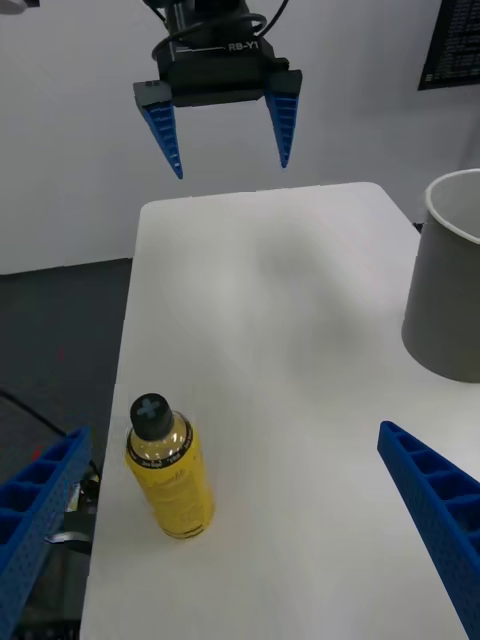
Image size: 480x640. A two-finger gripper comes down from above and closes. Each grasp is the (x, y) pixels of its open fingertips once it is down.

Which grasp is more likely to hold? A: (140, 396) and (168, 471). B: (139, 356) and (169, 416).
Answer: A

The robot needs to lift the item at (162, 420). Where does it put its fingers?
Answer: [[120, 453], [198, 424]]

